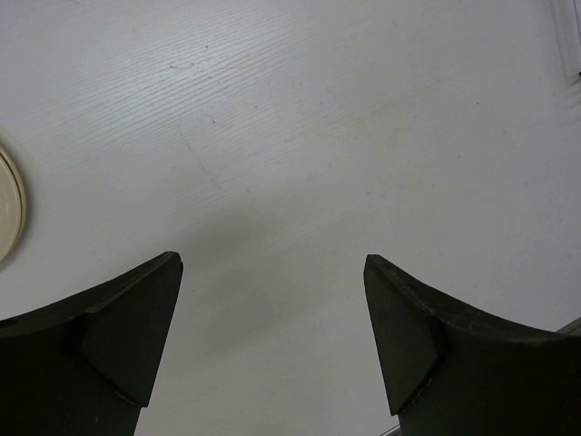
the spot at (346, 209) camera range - 38.7 centimetres
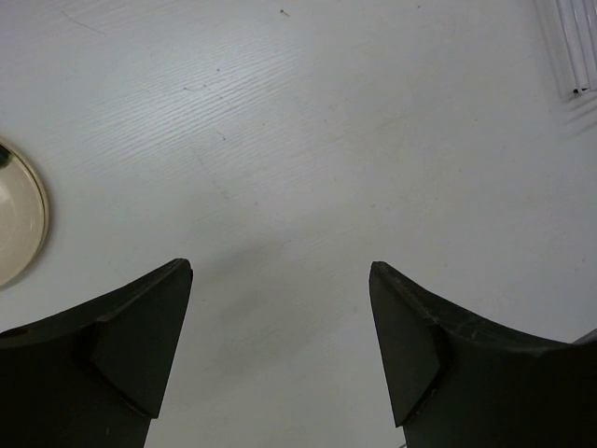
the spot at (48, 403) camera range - 6.6 centimetres
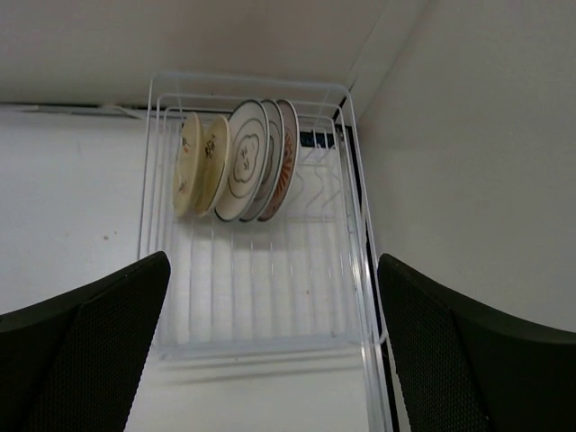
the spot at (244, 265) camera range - 55.7 centimetres
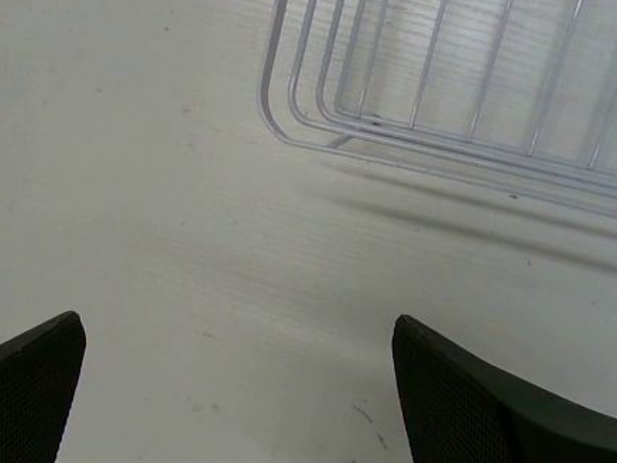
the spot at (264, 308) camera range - 36.2 centimetres
